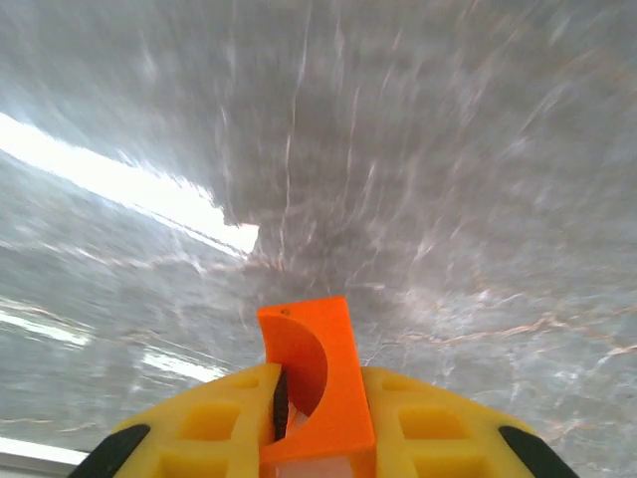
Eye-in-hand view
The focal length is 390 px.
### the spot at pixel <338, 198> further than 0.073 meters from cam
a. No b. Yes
b.

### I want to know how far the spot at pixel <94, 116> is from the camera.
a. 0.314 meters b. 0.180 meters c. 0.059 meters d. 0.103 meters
d.

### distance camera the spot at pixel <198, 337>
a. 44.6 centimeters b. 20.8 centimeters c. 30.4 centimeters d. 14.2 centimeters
d.

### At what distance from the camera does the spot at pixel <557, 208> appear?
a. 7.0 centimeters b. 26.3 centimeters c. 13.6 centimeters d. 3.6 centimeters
c.

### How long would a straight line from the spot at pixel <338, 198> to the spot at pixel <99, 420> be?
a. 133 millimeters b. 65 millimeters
a.

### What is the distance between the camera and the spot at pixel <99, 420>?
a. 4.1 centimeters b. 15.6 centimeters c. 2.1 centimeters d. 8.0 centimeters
b.

